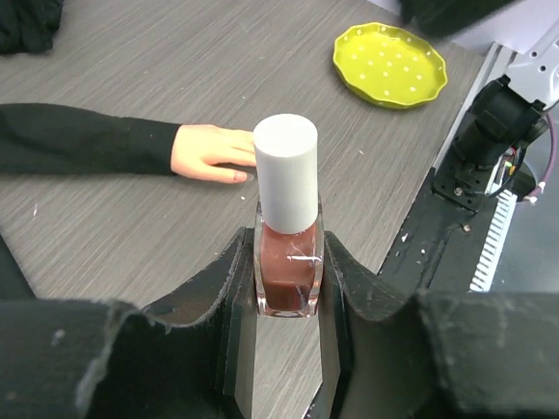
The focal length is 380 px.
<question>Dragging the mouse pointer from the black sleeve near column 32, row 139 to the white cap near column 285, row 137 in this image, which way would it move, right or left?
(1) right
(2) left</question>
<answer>1</answer>
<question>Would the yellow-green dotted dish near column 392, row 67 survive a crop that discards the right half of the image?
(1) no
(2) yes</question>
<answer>1</answer>
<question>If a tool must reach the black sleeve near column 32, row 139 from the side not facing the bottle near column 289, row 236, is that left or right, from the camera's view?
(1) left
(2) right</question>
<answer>1</answer>
